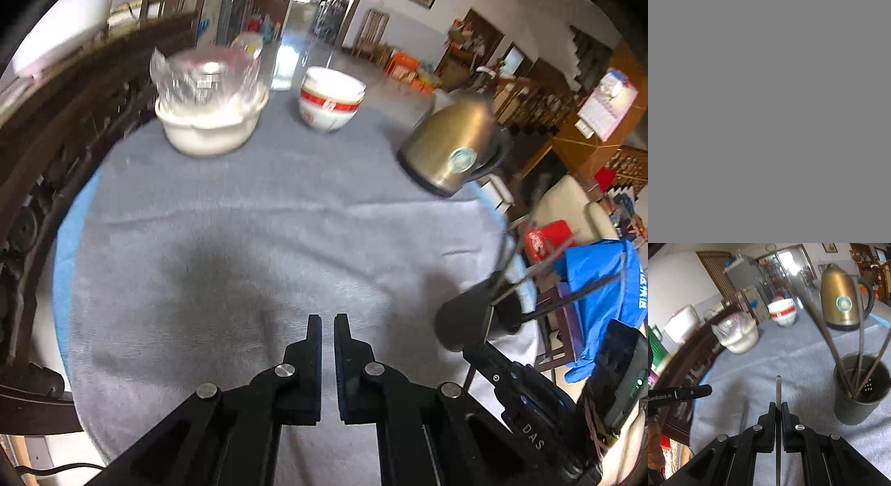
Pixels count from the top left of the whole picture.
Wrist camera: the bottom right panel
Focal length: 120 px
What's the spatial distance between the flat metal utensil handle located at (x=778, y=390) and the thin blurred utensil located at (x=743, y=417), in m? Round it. 0.17
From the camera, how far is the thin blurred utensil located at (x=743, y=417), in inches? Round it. 10
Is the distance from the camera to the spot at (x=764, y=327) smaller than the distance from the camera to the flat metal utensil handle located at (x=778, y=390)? no
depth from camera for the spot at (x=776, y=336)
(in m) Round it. 0.47
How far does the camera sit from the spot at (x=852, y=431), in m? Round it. 0.13
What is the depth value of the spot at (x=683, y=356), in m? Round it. 0.44
